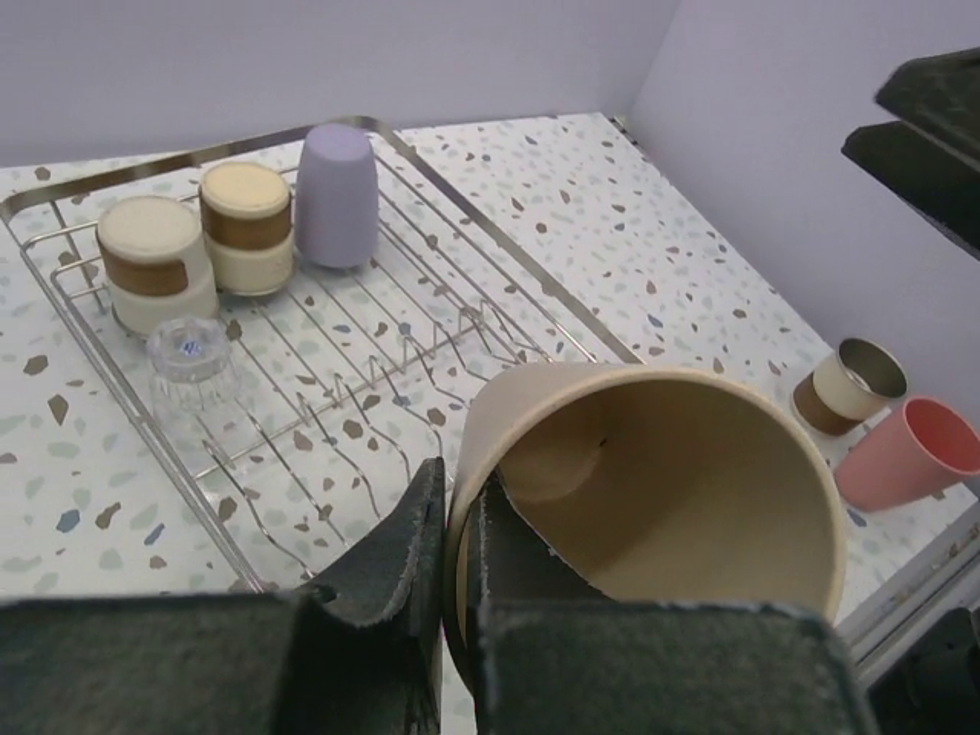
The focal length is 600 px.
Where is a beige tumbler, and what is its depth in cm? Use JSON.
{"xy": [671, 486], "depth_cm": 18.2}
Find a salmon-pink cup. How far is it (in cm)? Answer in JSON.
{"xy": [924, 450], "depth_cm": 49.0}
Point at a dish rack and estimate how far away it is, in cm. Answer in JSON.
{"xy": [365, 363], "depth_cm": 52.5}
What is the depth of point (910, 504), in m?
0.59
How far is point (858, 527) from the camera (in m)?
0.56
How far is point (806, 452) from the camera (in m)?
0.12
